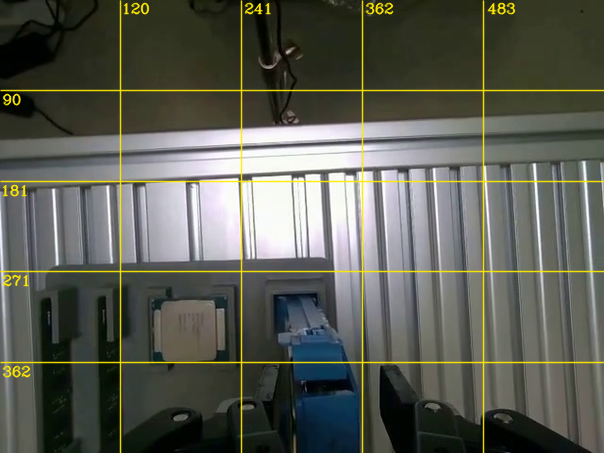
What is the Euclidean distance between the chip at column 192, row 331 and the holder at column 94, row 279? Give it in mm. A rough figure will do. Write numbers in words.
Eighty-three millimetres
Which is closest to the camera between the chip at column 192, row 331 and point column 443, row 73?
The chip at column 192, row 331
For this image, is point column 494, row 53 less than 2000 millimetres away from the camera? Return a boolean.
True
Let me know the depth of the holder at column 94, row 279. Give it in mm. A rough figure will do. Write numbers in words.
Two hundred sixty-six millimetres
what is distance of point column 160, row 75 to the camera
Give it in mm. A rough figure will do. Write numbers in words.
One thousand ninety-one millimetres
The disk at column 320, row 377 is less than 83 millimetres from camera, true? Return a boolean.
False
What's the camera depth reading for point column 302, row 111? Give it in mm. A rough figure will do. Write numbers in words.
One thousand eighty-six millimetres
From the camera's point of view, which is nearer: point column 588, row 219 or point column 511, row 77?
Point column 588, row 219
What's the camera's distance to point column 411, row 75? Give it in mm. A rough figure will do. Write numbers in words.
One thousand one hundred six millimetres
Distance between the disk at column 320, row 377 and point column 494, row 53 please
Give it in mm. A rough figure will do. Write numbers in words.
One thousand three hundred eleven millimetres
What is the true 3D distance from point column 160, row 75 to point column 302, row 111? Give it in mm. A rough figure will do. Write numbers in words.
Four hundred thirty-three millimetres
